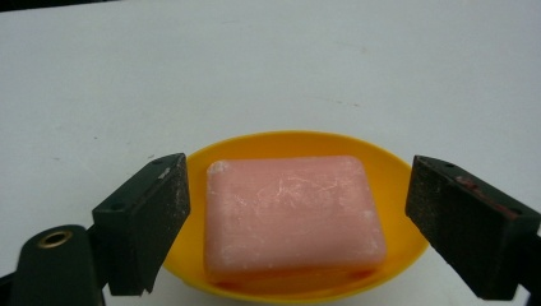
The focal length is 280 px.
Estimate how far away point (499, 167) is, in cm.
20.1
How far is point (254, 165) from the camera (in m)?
0.13
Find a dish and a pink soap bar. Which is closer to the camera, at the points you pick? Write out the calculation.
Dish: at (282, 143), depth ≈ 14.0 cm
Pink soap bar: at (291, 219), depth ≈ 11.5 cm
Comparison: 11.5 < 14.0
Closer to the camera: pink soap bar
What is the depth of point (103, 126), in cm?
20.0
